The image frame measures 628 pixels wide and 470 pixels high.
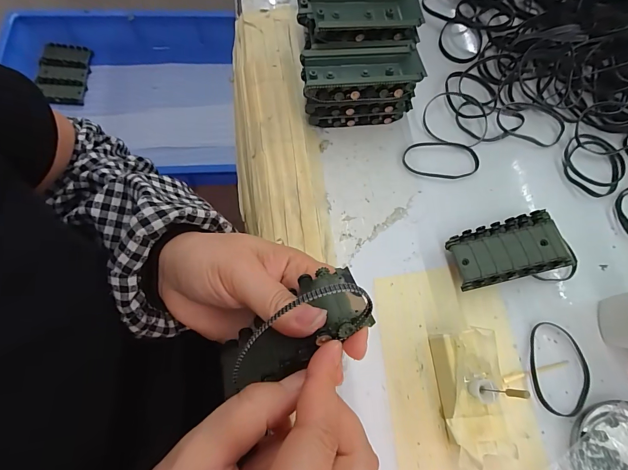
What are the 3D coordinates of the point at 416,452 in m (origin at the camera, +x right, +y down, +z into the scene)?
(0.075, 0.159, 0.238)

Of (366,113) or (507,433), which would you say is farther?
(366,113)

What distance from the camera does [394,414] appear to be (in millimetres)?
247

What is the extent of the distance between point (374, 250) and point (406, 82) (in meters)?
0.142

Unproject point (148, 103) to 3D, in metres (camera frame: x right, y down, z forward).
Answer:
(-0.326, -0.261, 0.710)

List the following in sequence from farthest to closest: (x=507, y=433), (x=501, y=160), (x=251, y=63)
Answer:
(x=251, y=63) → (x=501, y=160) → (x=507, y=433)

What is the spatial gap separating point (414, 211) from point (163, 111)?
0.593 m

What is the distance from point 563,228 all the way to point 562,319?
0.087 meters

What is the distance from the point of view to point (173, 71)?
72.3 cm

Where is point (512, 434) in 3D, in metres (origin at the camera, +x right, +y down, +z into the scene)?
(0.132, 0.133, 0.213)

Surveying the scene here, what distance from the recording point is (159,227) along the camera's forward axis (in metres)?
0.207

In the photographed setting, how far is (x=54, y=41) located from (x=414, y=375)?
0.897 m

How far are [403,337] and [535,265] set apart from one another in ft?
0.386

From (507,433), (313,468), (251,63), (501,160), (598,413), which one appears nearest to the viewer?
(313,468)

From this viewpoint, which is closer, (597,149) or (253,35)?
(597,149)

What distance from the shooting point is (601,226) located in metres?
0.303

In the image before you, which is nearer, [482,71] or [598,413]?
[598,413]

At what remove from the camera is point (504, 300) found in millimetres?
276

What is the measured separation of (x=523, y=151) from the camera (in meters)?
0.328

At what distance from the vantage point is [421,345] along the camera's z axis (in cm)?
26.4

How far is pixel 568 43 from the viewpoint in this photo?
0.324 metres

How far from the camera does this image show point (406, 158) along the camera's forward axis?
0.324 m

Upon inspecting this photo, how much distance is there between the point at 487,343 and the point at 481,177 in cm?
16.4
